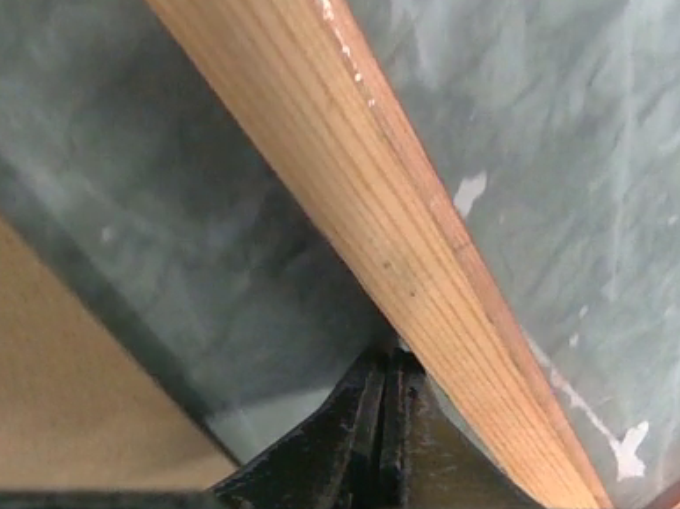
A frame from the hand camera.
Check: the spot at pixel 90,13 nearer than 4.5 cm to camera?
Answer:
No
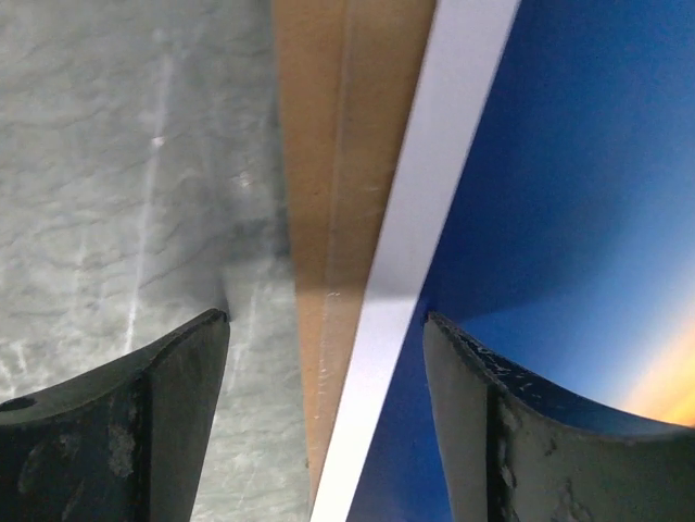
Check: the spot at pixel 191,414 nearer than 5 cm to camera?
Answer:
No
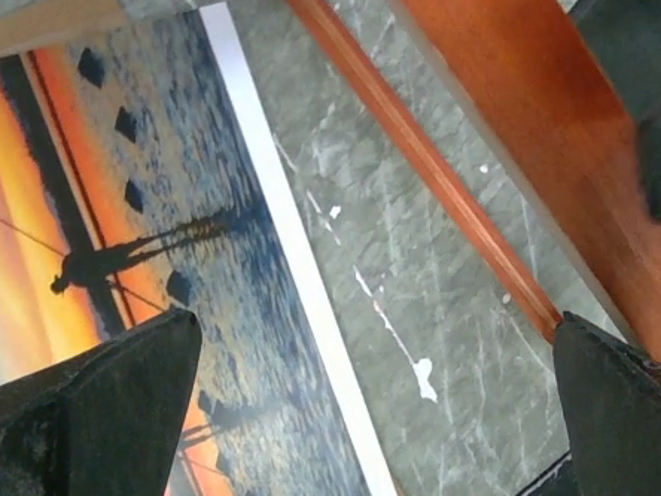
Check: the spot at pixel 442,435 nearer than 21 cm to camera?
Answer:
No
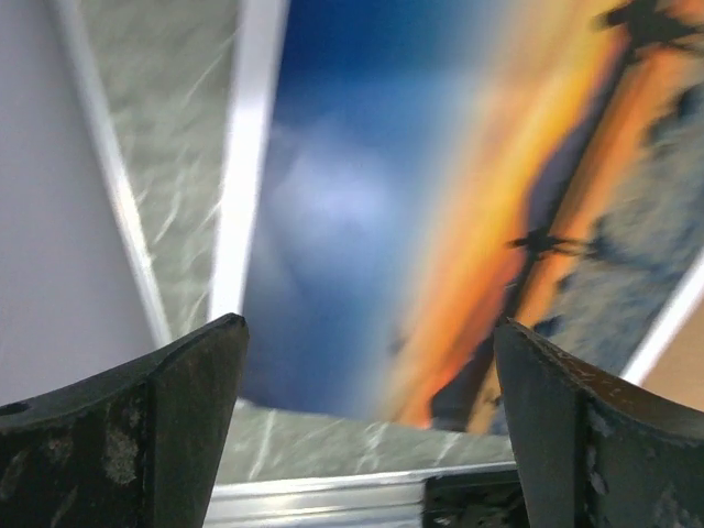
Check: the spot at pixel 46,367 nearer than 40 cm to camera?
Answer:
Yes
